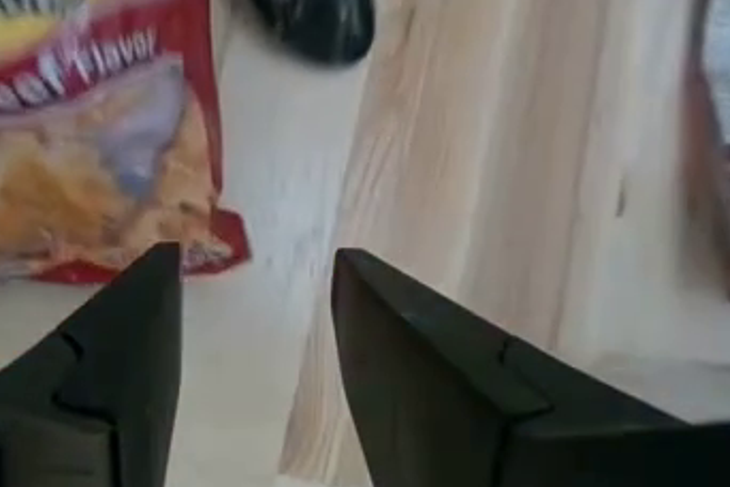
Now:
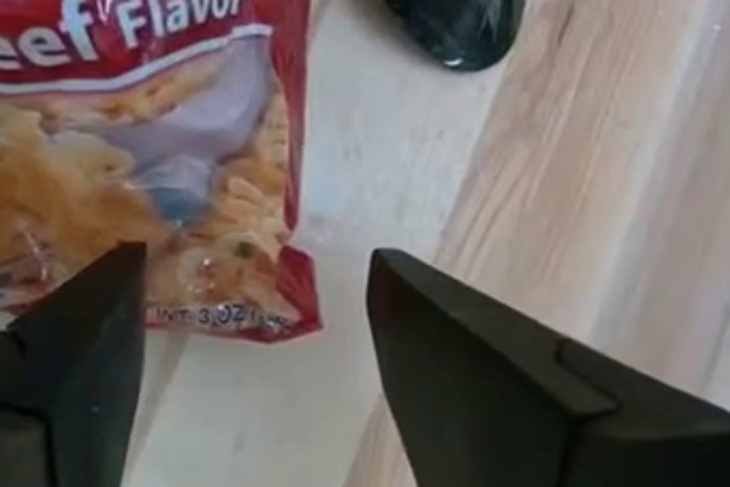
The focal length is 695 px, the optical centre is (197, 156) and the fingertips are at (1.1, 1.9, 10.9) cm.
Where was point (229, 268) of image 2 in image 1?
[176, 222]
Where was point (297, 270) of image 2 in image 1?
[228, 219]
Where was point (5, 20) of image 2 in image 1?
[7, 77]
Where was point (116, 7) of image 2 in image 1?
[74, 59]
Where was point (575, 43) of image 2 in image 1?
[420, 36]
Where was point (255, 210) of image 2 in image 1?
[188, 180]
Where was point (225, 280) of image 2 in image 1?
[175, 231]
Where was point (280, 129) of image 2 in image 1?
[198, 123]
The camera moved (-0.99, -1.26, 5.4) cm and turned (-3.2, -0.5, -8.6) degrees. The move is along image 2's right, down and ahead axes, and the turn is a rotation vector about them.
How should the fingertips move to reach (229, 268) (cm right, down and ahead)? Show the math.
Same point in image 1: (176, 222)
Lens distortion: small
Corrected for the turn = (176, 222) rotated by (3.2, 0.5, 8.6) degrees = (175, 180)
Shift in y = 180 - 268 = -88 px
Pixels from centre = 180 - 156 = 24 px
Depth = (focal length * move down - pixels from centre * move ahead) / shift = (695 * (-1.26) - 24 * 5.4) / (-88) = (-875.7 - 129.6) / (-88) = -1005.3 / (-88) = 11.4 cm
Right of the camera = (x - centre x) * depth / focal length = (229 - 197) * 11.4 / 695 = 0.5 cm
Down from the camera = (y - centre y) * depth / focal length = (268 - 156) * 11.4 / 695 = 1.8 cm
From the fingertips = (right, down, depth) - fingertips = (0.5, 1.8, 11.4) - (1.1, 1.9, 10.9) = (-0.6, -0.1, 0.5) cm
Between the fingers? maybe
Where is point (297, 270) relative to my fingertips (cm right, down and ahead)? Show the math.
Same point in image 1: (228, 219)
Lens distortion: small
Corrected for the turn = (228, 219) rotated by (3.2, 0.5, 8.6) degrees = (227, 185)
Shift in y = 185 - 270 = -85 px
Pixels from centre = 185 - 156 = 29 px
Depth = (focal length * move down - pixels from centre * move ahead) / shift = (695 * (-1.26) - 29 * 5.4) / (-85) = (-875.7 - 156.6) / (-85) = -1032.3 / (-85) = 12.1 cm
Right of the camera = (x - centre x) * depth / focal length = (297 - 197) * 12.1 / 695 = 1.7 cm
Down from the camera = (y - centre y) * depth / focal length = (270 - 156) * 12.1 / 695 = 2.0 cm
From the fingertips = (right, down, depth) - fingertips = (1.7, 2.0, 12.1) - (1.1, 1.9, 10.9) = (0.6, 0.1, 1.2) cm
Between the fingers? maybe
